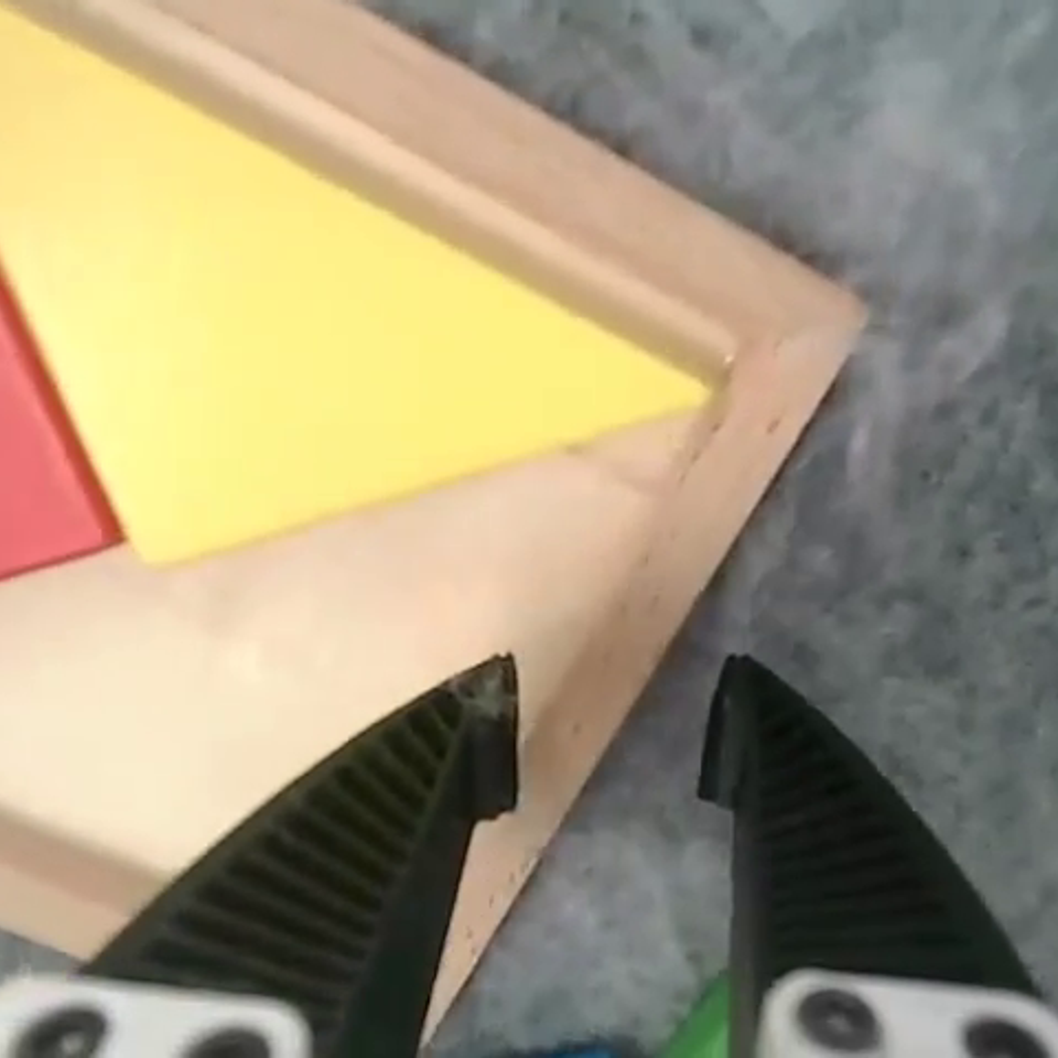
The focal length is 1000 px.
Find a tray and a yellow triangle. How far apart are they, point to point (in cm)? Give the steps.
Tray: pixel (616, 210), depth: about 10.9 cm
Yellow triangle: pixel (274, 331), depth: about 11.2 cm
Difference across the image: about 4.0 cm
Depth difference = 11.2 - 10.9 = 0.3 cm
Total distance = sqrt(difference across the image^2 + depth difference^2) = sqrt(4.0^2 + 0.3^2) = 4.0 cm
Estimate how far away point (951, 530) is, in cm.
12.8
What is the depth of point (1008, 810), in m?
0.140
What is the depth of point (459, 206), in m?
0.109
